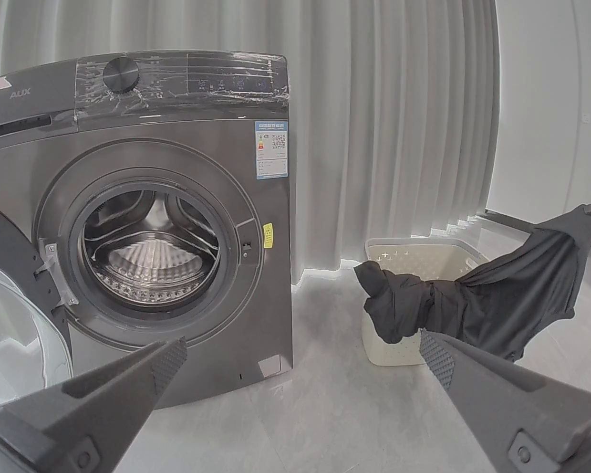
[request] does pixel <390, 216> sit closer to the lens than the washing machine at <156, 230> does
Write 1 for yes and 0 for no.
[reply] 0
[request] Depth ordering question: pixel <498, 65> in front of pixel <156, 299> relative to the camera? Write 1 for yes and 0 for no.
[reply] 0
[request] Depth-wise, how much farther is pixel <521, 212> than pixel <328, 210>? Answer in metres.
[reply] Roughly 0.56 metres.
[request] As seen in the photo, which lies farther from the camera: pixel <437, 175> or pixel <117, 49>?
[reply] Pixel <437, 175>.
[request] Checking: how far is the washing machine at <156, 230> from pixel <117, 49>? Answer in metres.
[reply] Roughly 0.59 metres.
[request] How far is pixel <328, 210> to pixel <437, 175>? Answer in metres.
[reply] Roughly 0.84 metres.
